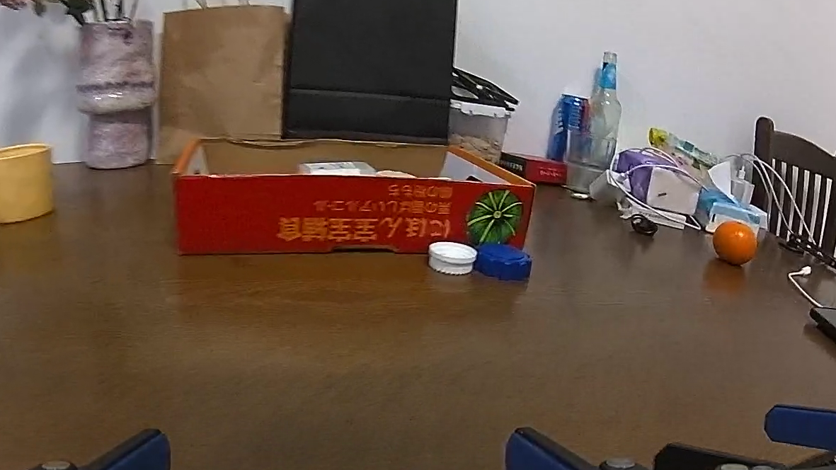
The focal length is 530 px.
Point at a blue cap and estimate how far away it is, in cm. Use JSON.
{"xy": [497, 260], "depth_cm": 43.2}
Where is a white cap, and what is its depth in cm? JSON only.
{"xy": [446, 257], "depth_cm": 42.9}
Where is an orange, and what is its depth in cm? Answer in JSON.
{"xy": [733, 241], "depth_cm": 54.0}
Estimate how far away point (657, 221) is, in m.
0.691
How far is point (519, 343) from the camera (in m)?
0.337
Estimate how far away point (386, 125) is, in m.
0.780
